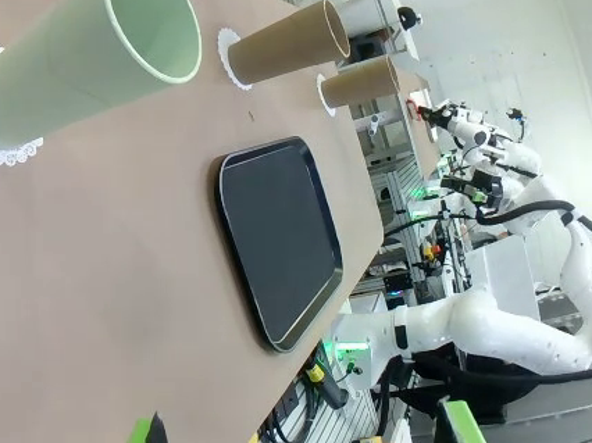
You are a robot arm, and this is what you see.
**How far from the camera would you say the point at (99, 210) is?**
40.5 centimeters.

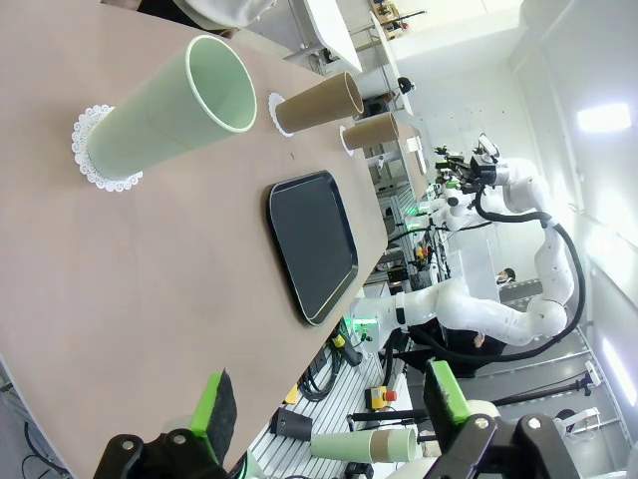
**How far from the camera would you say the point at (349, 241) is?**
88.3 centimeters.

